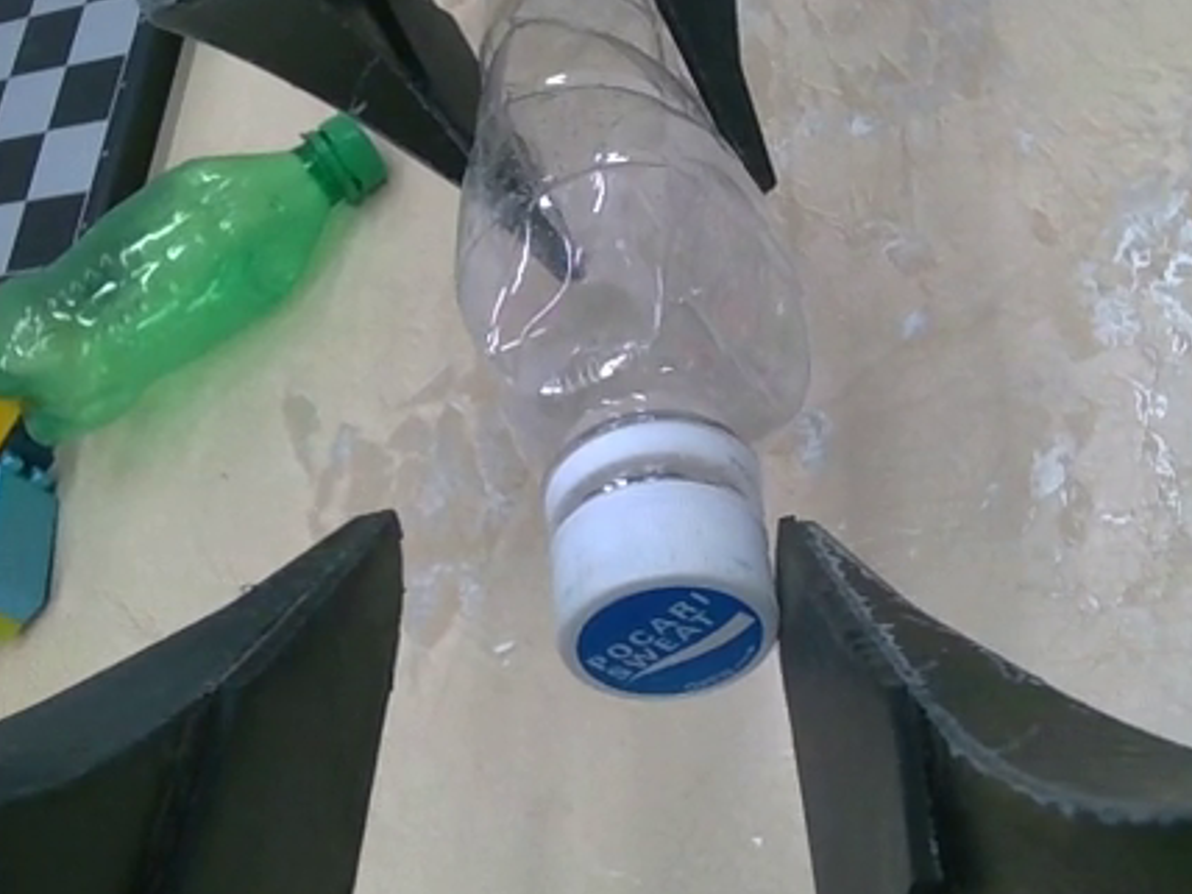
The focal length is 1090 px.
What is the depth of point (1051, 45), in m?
0.354
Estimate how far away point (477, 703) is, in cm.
33.5
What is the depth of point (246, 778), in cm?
9.0
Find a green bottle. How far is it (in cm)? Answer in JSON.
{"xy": [210, 249], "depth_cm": 38.9}
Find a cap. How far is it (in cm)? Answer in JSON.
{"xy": [667, 611], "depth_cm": 13.7}
